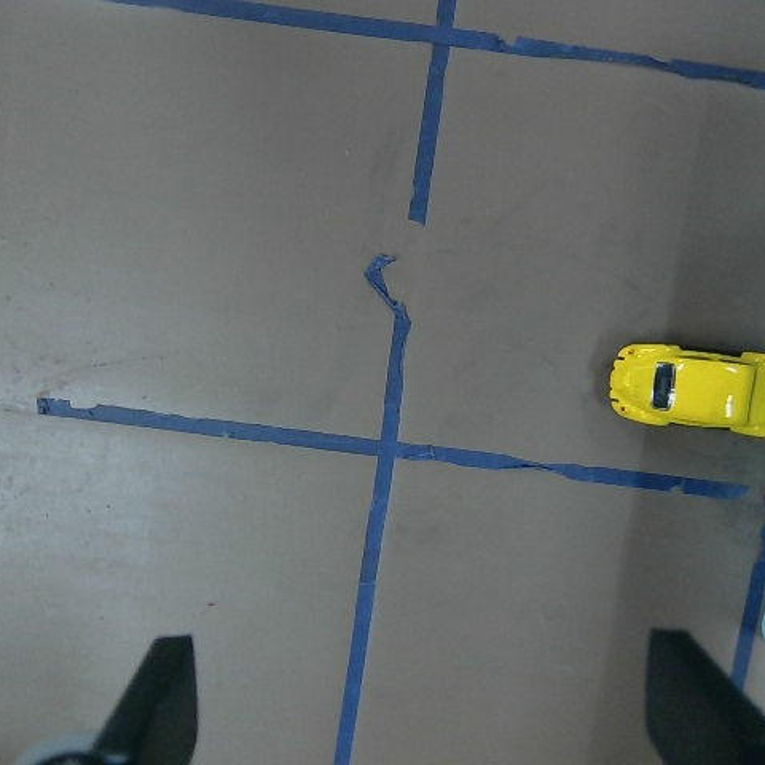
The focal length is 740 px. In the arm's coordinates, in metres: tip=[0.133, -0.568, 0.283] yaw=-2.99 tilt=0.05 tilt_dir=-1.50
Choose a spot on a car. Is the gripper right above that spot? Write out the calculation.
Car: pixel (706, 389)
Where the gripper would land: (382, 458)
Gap right in the image ≈ 0.177 m
Gap up in the image ≈ 0.041 m
Image right, in the arm's axes = (cos(yaw), sin(yaw)) = (cos(-2.99), sin(-2.99)) = (-0.989, -0.151)
Image up, in the arm's axes = (-sin(yaw), cos(yaw)) = (0.151, -0.989)
Move = gap right · image right + gap up · image up = 0.177 · (-0.989, -0.151) + 0.041 · (0.151, -0.989) = (-0.169, -0.067) m
Goal = tip + move = (0.133, -0.568) + (-0.169, -0.067) = (-0.036, -0.635) m
Length of the move = √((-0.169)² + (-0.067)²) = 0.182 m
Lined up (within 0.02 m)? 0.182 ≥ 0.02, so no
